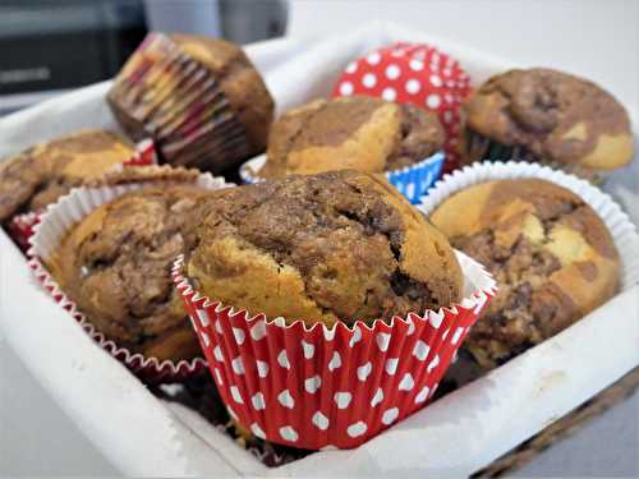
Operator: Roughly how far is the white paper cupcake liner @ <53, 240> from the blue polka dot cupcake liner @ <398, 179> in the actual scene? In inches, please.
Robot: Roughly 4.2 in in a straight line.
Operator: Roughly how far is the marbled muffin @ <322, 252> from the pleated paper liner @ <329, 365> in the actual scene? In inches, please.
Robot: Roughly 1.1 in in a straight line.
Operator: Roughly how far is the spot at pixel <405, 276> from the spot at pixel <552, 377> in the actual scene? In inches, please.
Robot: Roughly 2.0 in in a straight line.
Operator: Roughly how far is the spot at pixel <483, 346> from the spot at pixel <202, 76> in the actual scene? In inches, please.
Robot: Roughly 5.4 in in a straight line.
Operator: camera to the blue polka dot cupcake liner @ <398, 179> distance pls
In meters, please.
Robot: It's roughly 0.326 m from the lens.
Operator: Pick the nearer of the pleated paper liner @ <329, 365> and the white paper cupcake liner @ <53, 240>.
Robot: The pleated paper liner is closest.
